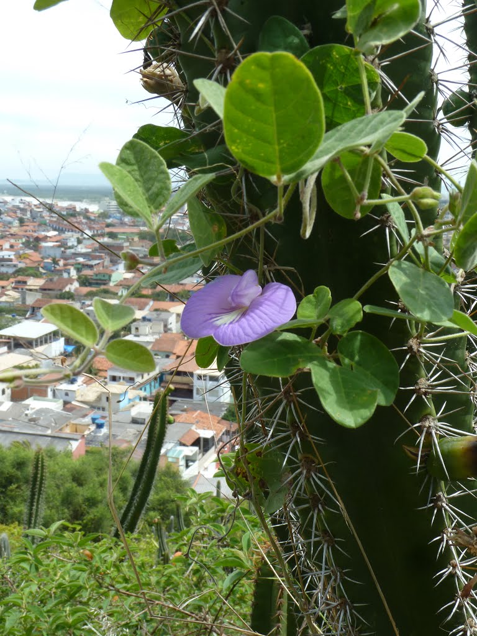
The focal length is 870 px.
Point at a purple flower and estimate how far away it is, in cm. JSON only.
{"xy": [238, 309], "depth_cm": 38.5}
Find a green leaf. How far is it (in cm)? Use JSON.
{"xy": [273, 114], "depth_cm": 29.6}
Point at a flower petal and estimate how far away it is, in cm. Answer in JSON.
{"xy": [259, 317], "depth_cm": 35.6}
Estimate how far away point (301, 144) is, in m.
0.303
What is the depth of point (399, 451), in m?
0.448
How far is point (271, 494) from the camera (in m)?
0.471
